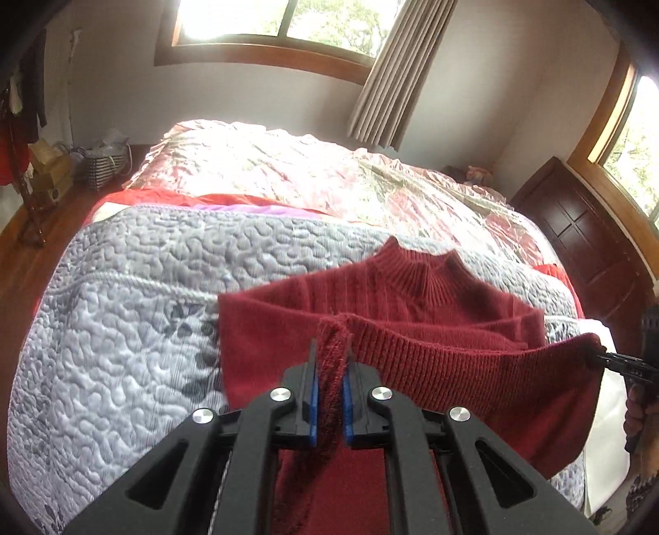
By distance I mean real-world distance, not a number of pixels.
Measure the straight-line distance from the spot at (261, 270) to the spot at (136, 252).
=> About 17.1 centimeters
What distance separates the spot at (160, 201) from the camera?
=> About 51.6 centimeters
Estimate the camera's range to the spot at (261, 270).
=> About 30.1 centimeters
Is the spot at (534, 203) out past 46 centimeters from the camera? (Y/N)
=> Y
Which one is closer to the lens, the spot at (132, 215) or the spot at (301, 81), in this image?
=> The spot at (132, 215)
In three-dimensional space, how far apart are the spot at (132, 215) and the spot at (136, 423)?
=> About 30.5 centimeters
Could you estimate how far the spot at (136, 423) is from the camera?
=> About 15.3 centimeters
distance camera the spot at (136, 252)
=> About 25.2 centimeters
